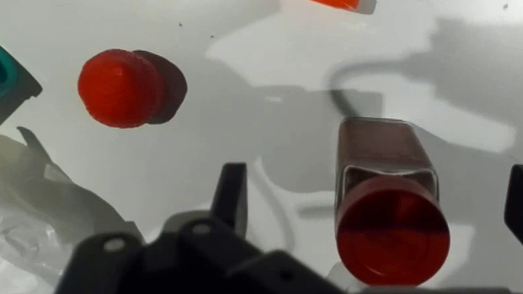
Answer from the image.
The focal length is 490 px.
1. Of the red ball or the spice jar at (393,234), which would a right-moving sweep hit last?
The spice jar.
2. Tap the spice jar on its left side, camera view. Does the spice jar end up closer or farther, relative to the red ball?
Farther.
